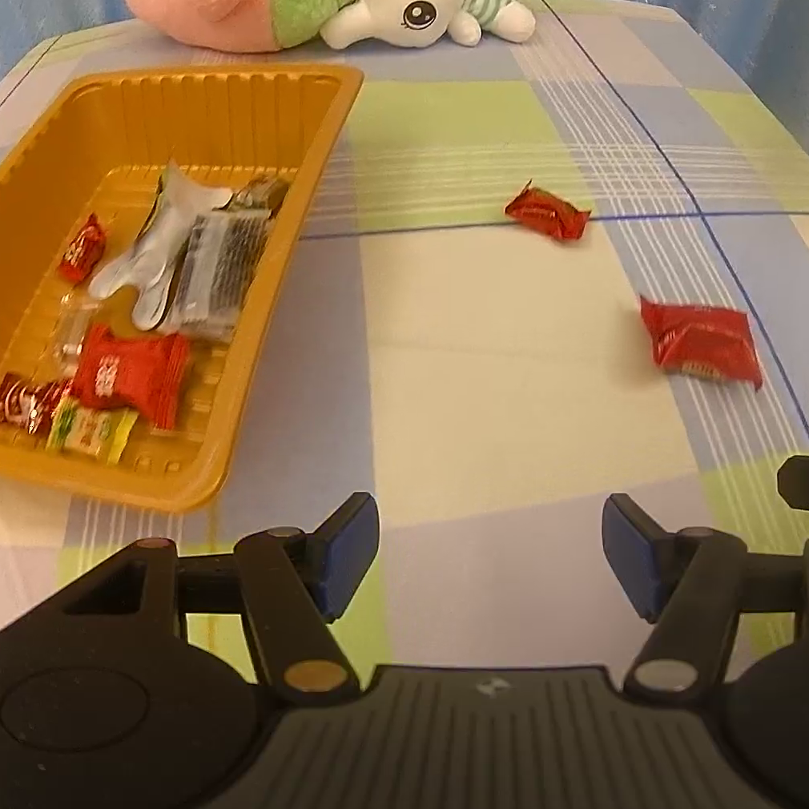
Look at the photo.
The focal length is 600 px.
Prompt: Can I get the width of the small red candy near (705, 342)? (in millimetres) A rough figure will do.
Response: 35 mm

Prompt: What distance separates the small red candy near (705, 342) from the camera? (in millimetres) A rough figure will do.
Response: 273 mm

